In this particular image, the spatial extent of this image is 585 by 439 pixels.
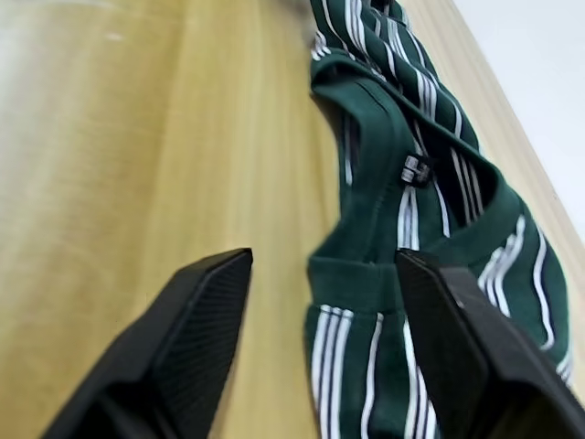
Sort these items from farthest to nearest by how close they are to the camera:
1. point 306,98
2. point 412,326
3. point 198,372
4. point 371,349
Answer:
1. point 306,98
2. point 371,349
3. point 412,326
4. point 198,372

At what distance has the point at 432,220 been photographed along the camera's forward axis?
171 mm

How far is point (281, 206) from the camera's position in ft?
0.484

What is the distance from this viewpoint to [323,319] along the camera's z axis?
0.411 feet

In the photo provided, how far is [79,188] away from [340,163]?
0.438 ft

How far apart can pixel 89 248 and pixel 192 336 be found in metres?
0.068

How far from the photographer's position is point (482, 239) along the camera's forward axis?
159mm

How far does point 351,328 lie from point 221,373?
65mm

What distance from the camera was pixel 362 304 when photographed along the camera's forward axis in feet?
0.430

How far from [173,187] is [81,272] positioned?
49 millimetres

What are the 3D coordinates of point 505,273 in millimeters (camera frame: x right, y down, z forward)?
(120, 23, 163)

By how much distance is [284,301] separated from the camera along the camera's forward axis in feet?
0.411

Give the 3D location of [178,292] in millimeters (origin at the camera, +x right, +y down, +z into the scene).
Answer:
(-28, 13, 65)

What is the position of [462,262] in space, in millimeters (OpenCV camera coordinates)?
(89, 15, 152)

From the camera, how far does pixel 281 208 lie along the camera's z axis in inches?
5.79

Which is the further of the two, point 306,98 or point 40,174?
point 306,98

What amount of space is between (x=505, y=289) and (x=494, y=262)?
18mm

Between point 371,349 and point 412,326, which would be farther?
point 371,349

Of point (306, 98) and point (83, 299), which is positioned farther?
point (306, 98)

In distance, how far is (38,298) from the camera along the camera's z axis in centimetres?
8.9

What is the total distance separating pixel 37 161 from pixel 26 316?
5.8 cm

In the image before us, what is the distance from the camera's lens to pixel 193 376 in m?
0.063

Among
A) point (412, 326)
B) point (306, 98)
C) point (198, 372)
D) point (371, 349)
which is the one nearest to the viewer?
point (198, 372)
